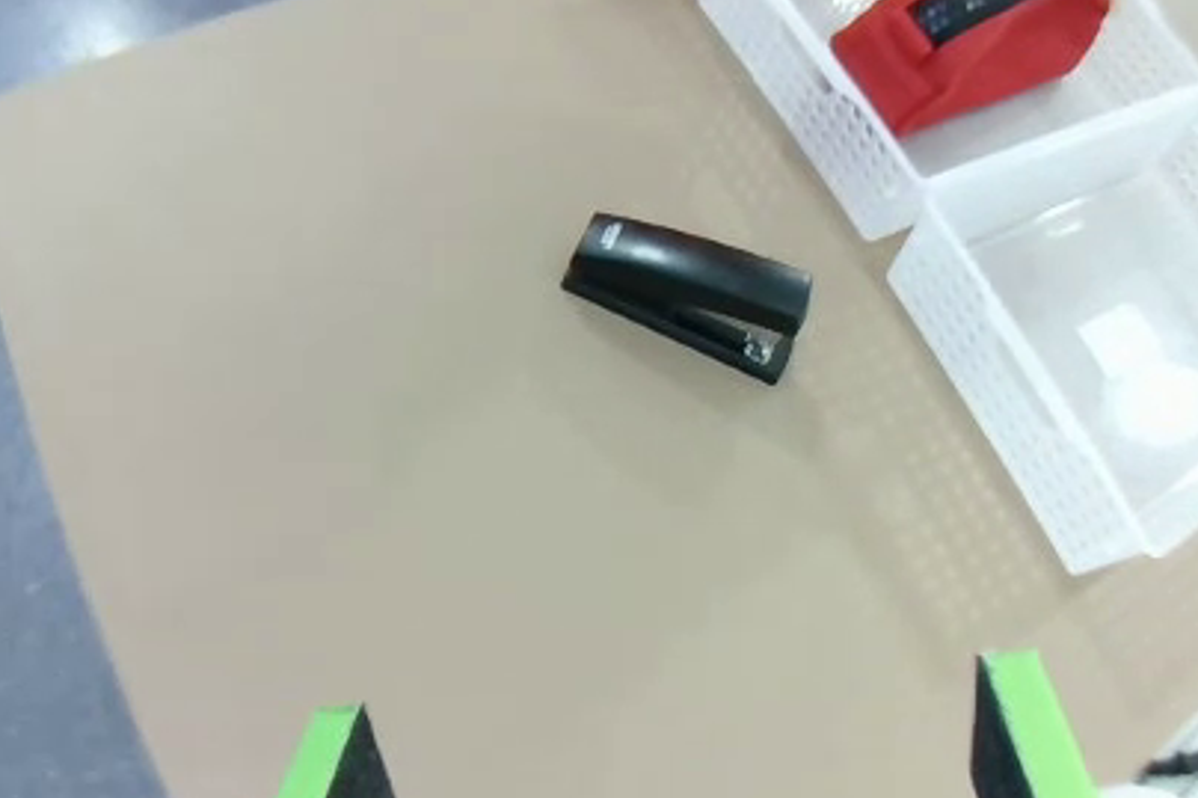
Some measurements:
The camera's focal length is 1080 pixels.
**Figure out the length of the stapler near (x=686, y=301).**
11.1 centimetres

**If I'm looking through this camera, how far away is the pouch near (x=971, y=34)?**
54.1 centimetres

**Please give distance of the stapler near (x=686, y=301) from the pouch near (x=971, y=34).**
23.1 centimetres

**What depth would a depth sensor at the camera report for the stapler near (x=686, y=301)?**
50.3 centimetres

